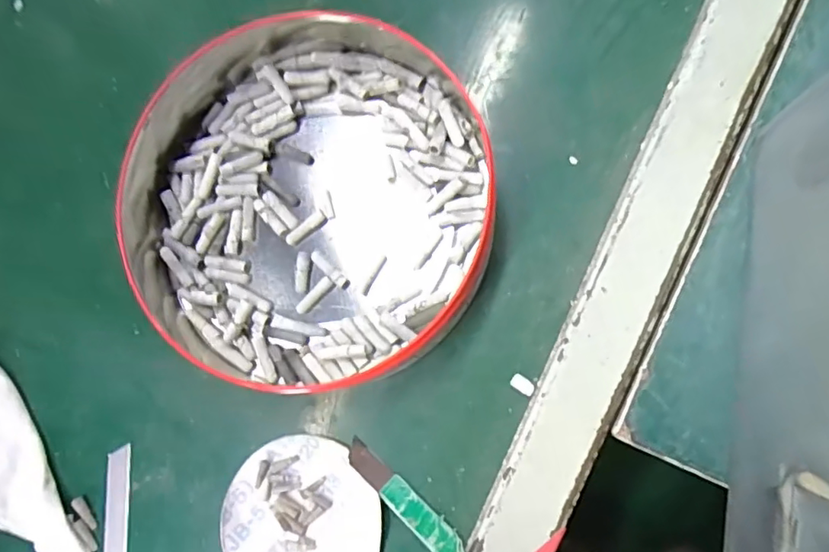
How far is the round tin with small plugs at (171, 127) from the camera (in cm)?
39.9
